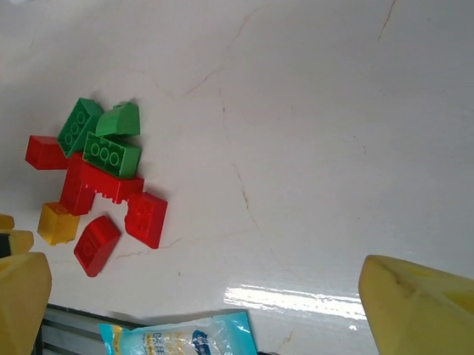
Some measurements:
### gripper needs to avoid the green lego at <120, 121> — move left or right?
right

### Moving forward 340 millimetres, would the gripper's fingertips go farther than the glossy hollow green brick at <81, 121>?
yep

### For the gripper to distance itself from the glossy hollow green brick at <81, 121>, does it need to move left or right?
right

